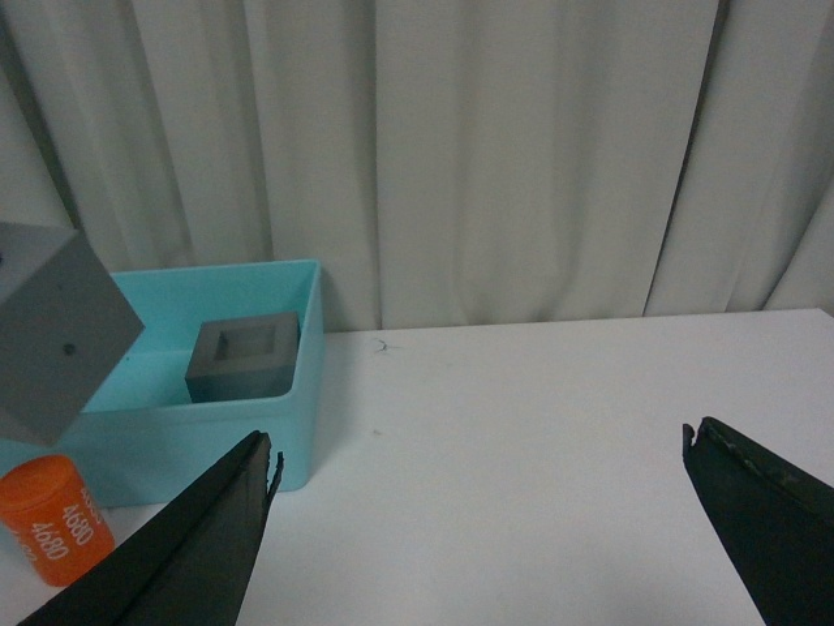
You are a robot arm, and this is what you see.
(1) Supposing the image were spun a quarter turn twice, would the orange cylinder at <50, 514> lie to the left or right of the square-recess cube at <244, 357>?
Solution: right
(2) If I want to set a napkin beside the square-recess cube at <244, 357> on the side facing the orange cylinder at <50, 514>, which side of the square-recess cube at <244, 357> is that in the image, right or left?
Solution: left
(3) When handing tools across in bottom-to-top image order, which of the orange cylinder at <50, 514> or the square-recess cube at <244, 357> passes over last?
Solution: the square-recess cube
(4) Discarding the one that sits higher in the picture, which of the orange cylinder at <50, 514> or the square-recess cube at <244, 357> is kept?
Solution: the orange cylinder
